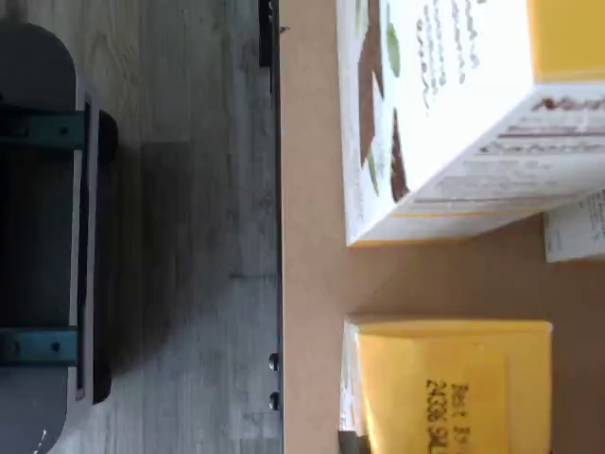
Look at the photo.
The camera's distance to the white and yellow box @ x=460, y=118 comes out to 9.6 centimeters.
